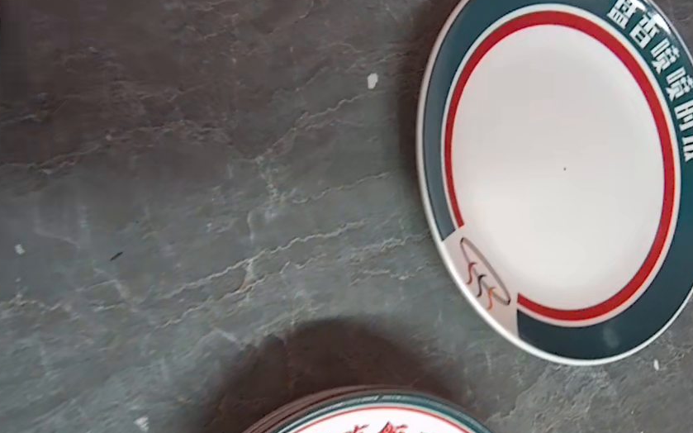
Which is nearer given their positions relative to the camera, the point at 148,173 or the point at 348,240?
the point at 148,173

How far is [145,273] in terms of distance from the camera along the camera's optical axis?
23.7 centimetres

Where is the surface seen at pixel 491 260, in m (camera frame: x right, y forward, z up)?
(0.075, 0.285, -0.022)

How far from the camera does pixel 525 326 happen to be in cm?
27.5

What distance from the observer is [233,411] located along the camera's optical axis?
0.786 ft

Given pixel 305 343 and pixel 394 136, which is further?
pixel 394 136

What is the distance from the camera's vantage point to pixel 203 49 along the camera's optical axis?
0.853ft

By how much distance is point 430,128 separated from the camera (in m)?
0.27

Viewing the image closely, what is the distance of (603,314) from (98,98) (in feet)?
0.88

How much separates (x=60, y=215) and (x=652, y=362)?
327mm

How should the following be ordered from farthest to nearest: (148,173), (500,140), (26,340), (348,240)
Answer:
(500,140)
(348,240)
(148,173)
(26,340)

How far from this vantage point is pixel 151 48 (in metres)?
0.25

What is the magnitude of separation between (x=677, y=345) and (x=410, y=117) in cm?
21.8

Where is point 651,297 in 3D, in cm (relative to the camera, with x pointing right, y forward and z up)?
(17.4, 30.9, -4.4)

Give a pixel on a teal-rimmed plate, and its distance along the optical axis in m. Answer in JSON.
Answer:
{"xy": [566, 161], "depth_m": 0.313}

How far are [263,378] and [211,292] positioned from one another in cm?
4.3

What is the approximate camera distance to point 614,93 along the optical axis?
32.8cm

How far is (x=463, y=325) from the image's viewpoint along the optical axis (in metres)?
0.28
